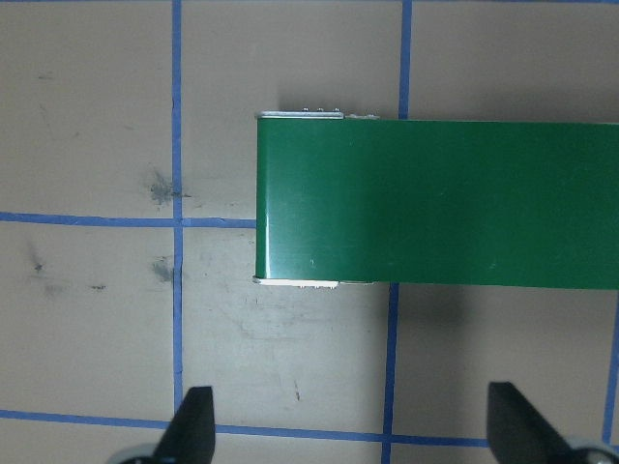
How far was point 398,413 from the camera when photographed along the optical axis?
0.50 meters

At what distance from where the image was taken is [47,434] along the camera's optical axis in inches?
20.89

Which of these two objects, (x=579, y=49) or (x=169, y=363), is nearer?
(x=579, y=49)

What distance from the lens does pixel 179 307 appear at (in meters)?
0.51

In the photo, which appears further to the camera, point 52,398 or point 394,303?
point 52,398

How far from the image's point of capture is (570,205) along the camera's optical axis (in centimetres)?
40.0

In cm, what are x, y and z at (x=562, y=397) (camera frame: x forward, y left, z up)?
(49.0, -27.2, -18.5)

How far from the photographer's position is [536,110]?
0.46m

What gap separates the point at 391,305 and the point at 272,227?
16.7cm

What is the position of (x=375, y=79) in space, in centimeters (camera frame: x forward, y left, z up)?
(46.8, -6.4, 15.7)

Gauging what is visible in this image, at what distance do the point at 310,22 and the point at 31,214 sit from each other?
376 millimetres

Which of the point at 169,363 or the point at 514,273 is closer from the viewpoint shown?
the point at 514,273

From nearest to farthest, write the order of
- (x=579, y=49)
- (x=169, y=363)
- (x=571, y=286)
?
(x=571, y=286)
(x=579, y=49)
(x=169, y=363)

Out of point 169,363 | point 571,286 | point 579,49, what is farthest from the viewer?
point 169,363

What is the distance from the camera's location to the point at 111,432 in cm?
52.5

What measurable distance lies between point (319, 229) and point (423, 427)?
267mm

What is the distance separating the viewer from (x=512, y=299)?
48.2 centimetres

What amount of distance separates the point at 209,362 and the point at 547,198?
0.39 meters

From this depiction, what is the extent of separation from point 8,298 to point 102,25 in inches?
12.89

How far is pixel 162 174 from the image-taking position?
492 millimetres

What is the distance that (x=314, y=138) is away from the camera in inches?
16.06

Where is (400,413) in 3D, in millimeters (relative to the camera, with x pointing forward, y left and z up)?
(502, -97, -207)

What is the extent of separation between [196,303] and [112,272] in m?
0.10
